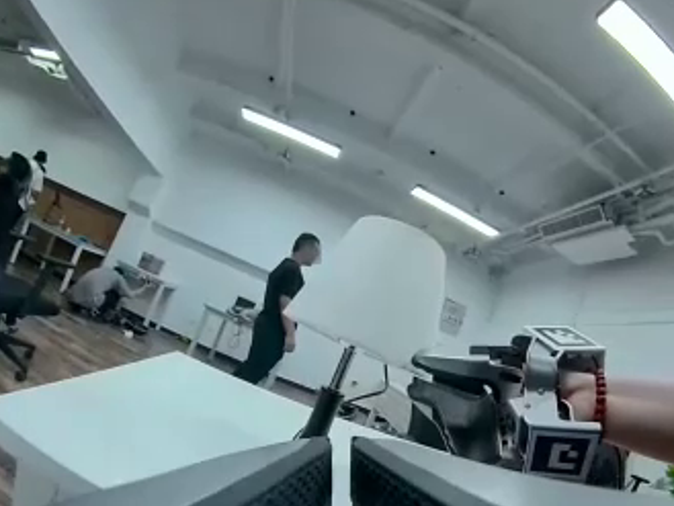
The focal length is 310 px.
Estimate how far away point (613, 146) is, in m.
2.22
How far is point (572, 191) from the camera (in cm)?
306.9
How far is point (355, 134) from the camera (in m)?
3.56
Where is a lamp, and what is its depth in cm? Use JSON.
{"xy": [382, 291], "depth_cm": 35.8}
